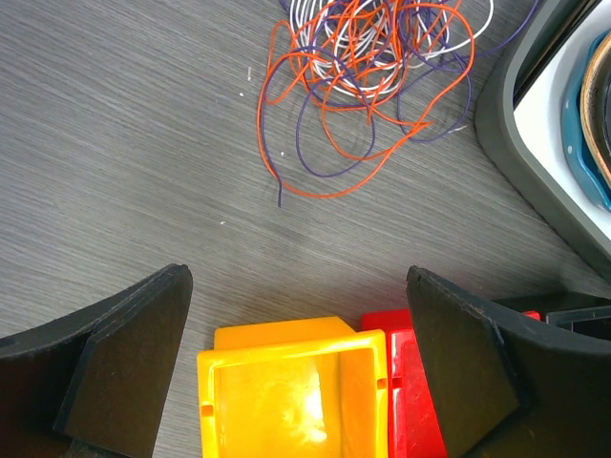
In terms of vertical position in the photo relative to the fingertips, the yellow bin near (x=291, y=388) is further down.
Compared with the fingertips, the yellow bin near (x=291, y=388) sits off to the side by 0.3 in left.
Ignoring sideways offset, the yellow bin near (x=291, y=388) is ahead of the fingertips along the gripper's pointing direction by 0.6 in.
